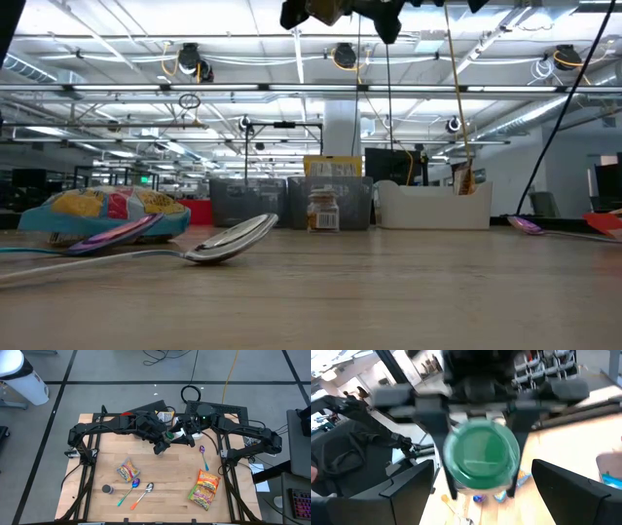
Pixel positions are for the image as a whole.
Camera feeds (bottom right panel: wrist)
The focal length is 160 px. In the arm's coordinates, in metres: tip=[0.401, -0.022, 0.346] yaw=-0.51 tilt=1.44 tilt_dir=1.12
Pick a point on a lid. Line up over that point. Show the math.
Lid: pixel (481, 451)
Where the gripper would land: (482, 465)
Gap right in the image ≈ 0.005 m
Gap up in the image ≈ -0.006 m (measured in the arm's xy plane; from this camera angle, the point appears above the landing spot)
Image right, in the arm's axes = (cos(yaw), sin(yaw)) = (cos(-0.51), sin(-0.51)) = (0.873, -0.488)
Image up, in the arm's axes = (-sin(yaw), cos(yaw)) = (0.488, 0.873)
Move = gap right × image right + gap up × image up = 0.005 × (0.873, -0.488) + (-0.006) × (0.488, 0.873) = (0.001, -0.008) m
New position = tip + move = (0.401, -0.022) + (0.001, -0.008) = (0.402, -0.030) m
Distance to move = √(0.001² + (-0.008)²) = 0.008 m
Lined up before the move (within 0.02 m)? 0.008 < 0.02, so yes
